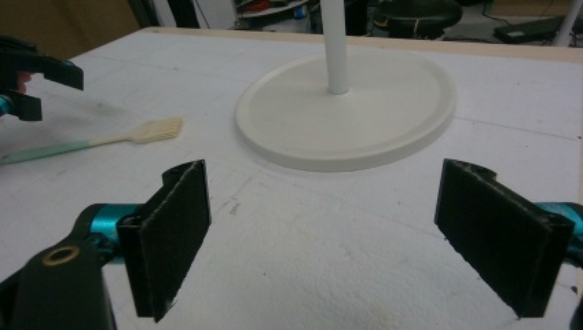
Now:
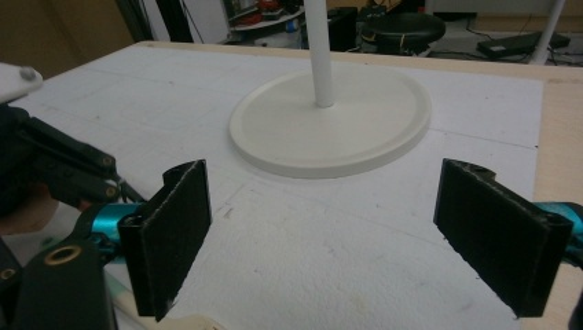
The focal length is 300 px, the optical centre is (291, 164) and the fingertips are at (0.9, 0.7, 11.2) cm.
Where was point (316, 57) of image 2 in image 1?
[331, 40]
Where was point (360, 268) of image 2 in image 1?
[382, 274]
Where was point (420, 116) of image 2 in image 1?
[444, 103]
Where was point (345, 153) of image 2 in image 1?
[363, 144]
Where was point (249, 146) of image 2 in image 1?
[257, 136]
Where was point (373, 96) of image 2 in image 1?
[391, 82]
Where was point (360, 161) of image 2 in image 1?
[380, 153]
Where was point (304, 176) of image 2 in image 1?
[317, 169]
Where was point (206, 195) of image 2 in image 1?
[206, 196]
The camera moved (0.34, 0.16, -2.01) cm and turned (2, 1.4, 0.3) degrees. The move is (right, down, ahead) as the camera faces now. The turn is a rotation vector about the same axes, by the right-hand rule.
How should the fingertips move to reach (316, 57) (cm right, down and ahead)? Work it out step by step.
Same point in image 1: (331, 40)
Lens distortion: small
With the camera's turn undone = (331, 40) rotated by (-2, -1.4, -0.3) degrees = (322, 52)
Shift in x = 322 − 316 = 6 px, too small to triangulate
Depth ≈ 28.2 cm
Right of the camera ≈ 2.4 cm
Down from the camera ≈ -10.2 cm
Offset = (right, down, depth) − fingertips = (2.4, -10.2, 28.2) − (0.9, 0.7, 11.2) = (1.5, -10.9, 17.0) cm
Between the fingers? no
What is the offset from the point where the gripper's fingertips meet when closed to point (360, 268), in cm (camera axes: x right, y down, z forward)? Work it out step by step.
Same point in image 1: (382, 274)
Lens distortion: small
With the camera's turn undone = (382, 274) rotated by (-2, -1.4, -0.3) degrees = (376, 285)
Shift in y = 285 − 268 = 17 px
Pixels from centre = 285 − 164 = 121 px
Depth = (focal length × move down − pixels from centre × move ahead) / shift = (300 × 0.16 − 121 × (-2.01)) / 17 = (48 − (-243.21)) / 17 = 291.21 / 17 = 17.1 cm
Right of the camera = (x − centre x) × depth / focal length = (360 − 291) × 17.1 / 300 = 3.9 cm
Down from the camera = (y − centre y) × depth / focal length = (268 − 164) × 17.1 / 300 = 5.9 cm
Offset = (right, down, depth) − fingertips = (3.9, 5.9, 17.1) − (0.9, 0.7, 11.2) = (3.0, 5.2, 5.9) cm
Between the fingers? no
